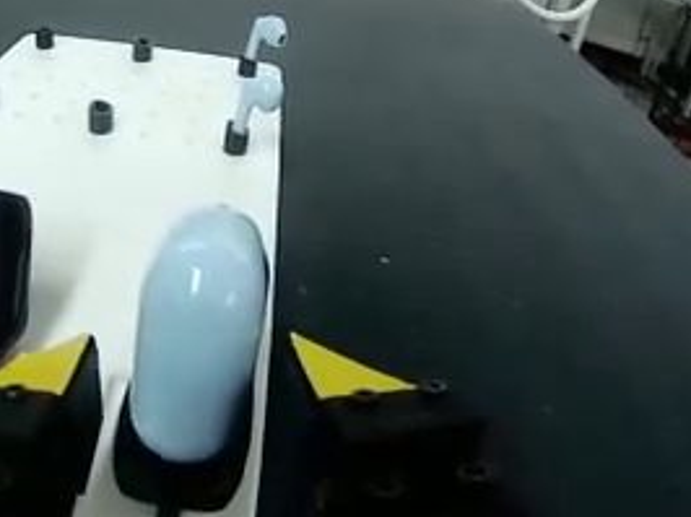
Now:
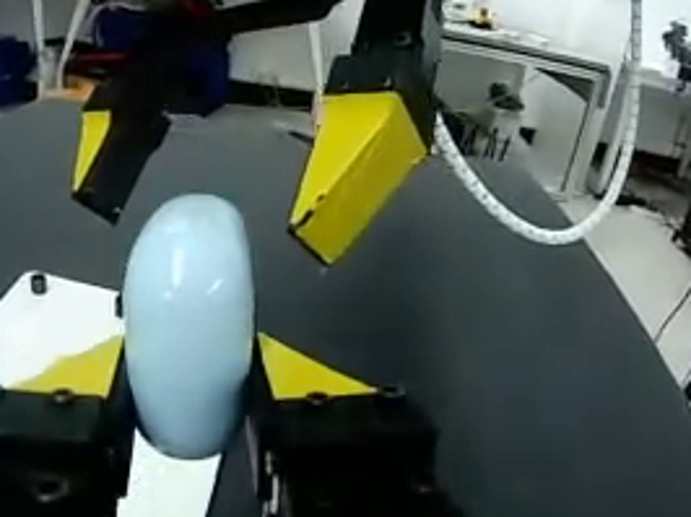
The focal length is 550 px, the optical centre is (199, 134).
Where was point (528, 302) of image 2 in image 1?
[541, 87]
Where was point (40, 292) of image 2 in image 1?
[41, 47]
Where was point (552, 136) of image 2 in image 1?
hidden
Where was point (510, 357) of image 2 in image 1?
[538, 122]
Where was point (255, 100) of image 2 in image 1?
out of view
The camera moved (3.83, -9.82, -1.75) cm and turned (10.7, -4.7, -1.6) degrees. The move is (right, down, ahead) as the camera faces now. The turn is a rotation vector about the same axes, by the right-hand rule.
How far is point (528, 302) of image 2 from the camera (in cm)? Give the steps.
Match in image 1: (541, 87)
Lens distortion: too large to triangulate
Depth ~ 37.3 cm
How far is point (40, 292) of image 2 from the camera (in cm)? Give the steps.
Match in image 1: (41, 47)
Lens distortion: too large to triangulate
Depth ~ 34.1 cm
